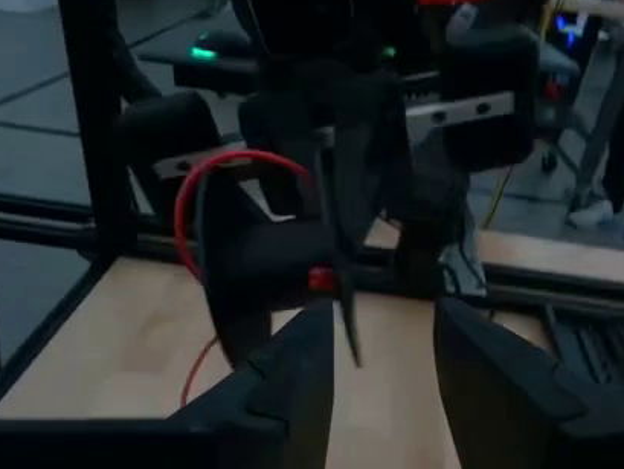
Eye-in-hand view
Looking through the camera, the point at (603,397) is about 61 mm away.
The depth gap between the point at (376,390) and the farther point at (2,22) is 3999 mm.
Of the point at (623,100) and the point at (392,110), the camera is closer to the point at (392,110).
The range from the camera to the point at (496,98) is 217 mm.
Measured in 3D, the distance from the point at (279,110) to the point at (623,100) is 2517 mm.
Straight-line distance, the point at (376,390) to the point at (496,98): 322 mm.
As far as I can tell, the point at (279,110) is 207 mm from the camera.
